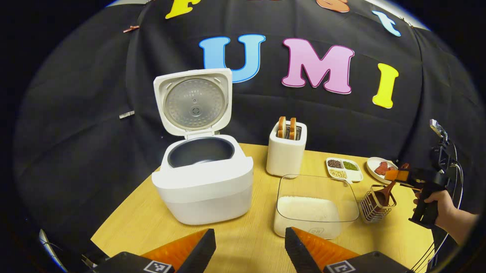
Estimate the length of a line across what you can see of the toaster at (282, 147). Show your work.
Real span: about 12.2 cm
Opposite edges: (267, 146), (304, 150)
Apparent span = sqrt((304 - 267)^2 + (150 - 146)^2) = 37 px
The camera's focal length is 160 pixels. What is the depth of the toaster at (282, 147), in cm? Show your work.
Depth = focal length * real span / apparent span = 160 * 12.2 / 37 = 52.8 cm
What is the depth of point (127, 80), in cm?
61.6
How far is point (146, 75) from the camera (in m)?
0.650
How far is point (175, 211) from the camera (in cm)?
32.7
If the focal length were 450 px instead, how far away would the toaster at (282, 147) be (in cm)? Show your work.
Depth = focal length * real span / apparent span = 450 * 12.2 / 37 = 148.4 cm
